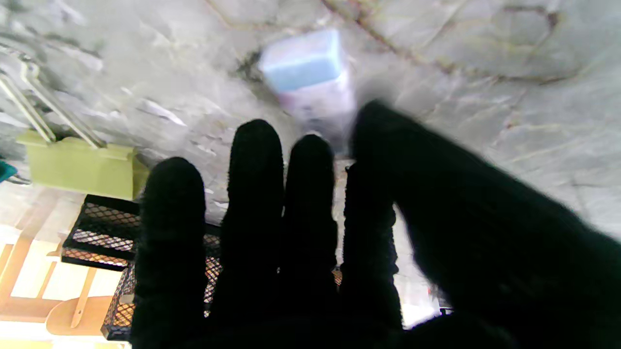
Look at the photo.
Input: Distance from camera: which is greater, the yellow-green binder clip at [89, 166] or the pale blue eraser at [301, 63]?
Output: the yellow-green binder clip
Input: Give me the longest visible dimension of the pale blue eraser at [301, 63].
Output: 2.4 cm
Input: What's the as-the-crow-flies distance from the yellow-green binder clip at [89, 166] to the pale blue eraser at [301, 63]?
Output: 12.0 cm
